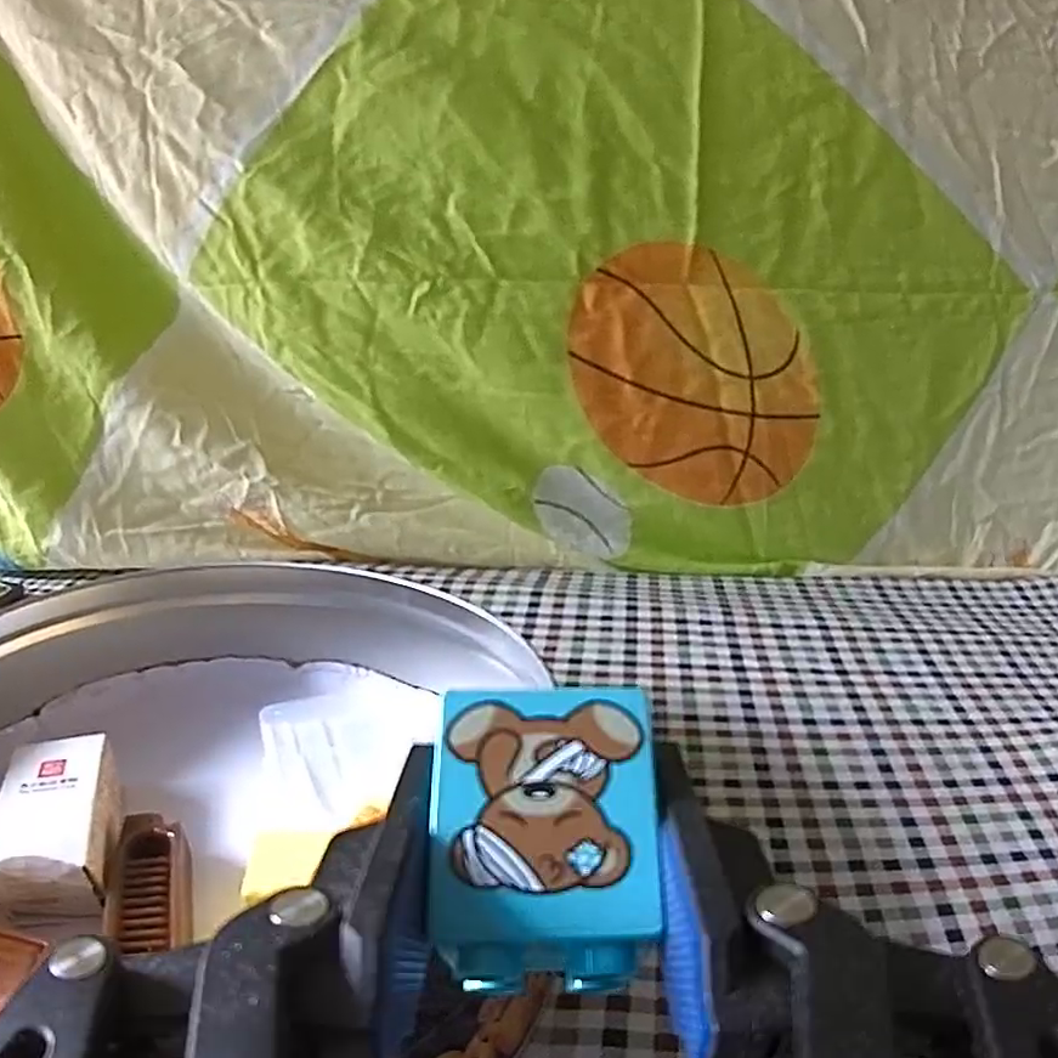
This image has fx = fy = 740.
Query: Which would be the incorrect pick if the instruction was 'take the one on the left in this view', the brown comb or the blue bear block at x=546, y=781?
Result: the blue bear block
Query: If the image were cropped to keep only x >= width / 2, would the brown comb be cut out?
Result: yes
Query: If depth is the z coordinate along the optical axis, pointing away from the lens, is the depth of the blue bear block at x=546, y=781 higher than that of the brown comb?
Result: no
